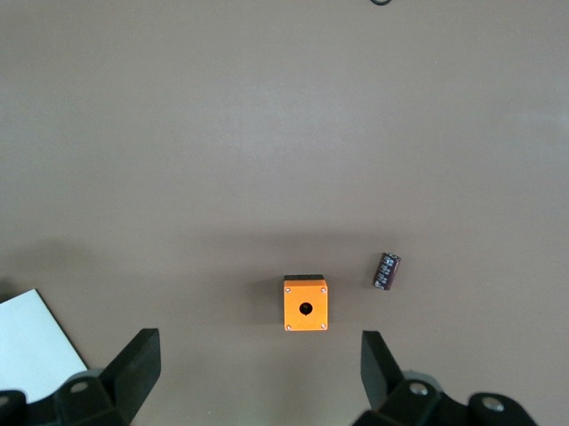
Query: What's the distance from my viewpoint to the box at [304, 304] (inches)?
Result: That's 22.8 inches.
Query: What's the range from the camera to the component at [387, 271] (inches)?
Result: That's 23.8 inches.
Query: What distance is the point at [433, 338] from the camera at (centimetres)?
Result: Its depth is about 64.5 centimetres.
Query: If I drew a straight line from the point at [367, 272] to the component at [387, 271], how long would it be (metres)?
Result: Somewhere around 0.038 metres.
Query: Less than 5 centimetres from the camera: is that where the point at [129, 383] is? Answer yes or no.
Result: No
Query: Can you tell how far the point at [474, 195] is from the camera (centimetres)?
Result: About 60.8 centimetres.
